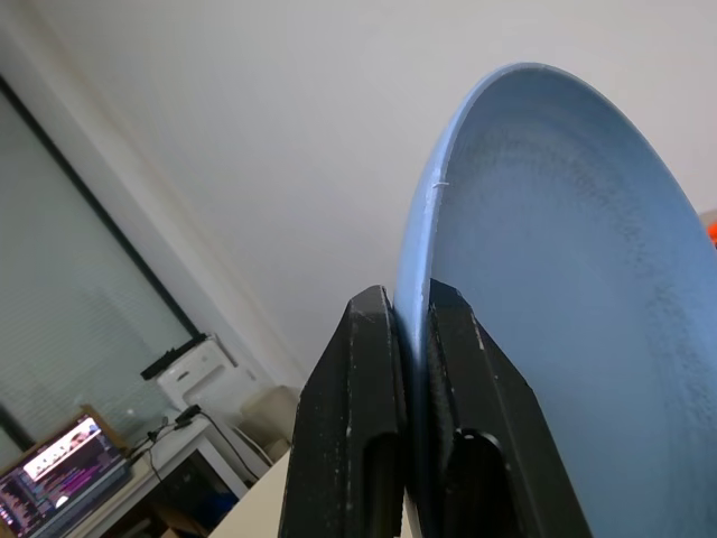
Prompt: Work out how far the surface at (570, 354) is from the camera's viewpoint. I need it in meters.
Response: Estimated at 0.152 meters.

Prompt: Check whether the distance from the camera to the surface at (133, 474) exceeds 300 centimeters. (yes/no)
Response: no

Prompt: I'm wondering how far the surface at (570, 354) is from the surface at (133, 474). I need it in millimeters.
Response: Estimated: 1559 millimeters.

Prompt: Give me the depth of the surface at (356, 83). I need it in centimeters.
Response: Looks like 79.4 centimeters.

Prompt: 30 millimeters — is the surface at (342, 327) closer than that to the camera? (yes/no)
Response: no

